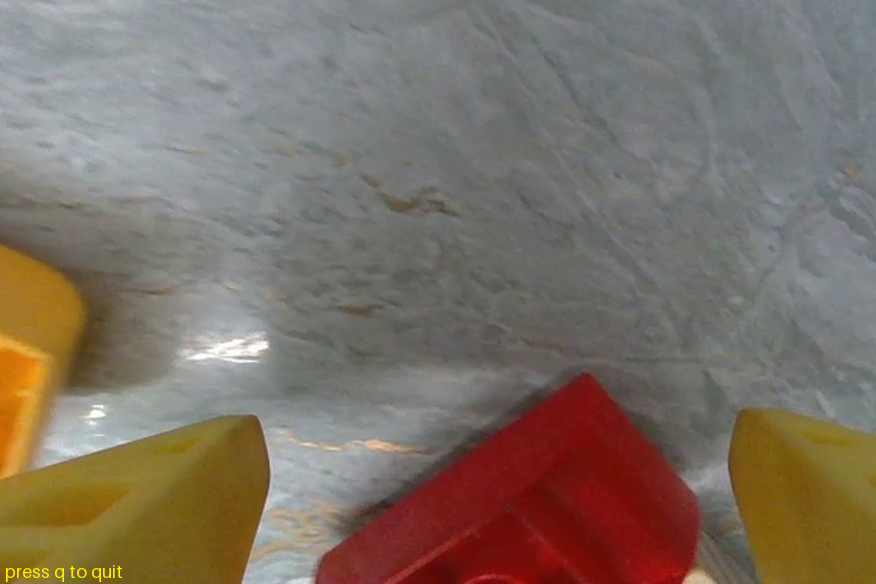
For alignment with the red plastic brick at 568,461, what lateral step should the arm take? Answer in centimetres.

1 centimetre to the right.

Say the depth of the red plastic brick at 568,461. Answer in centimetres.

Approx. 9 centimetres.

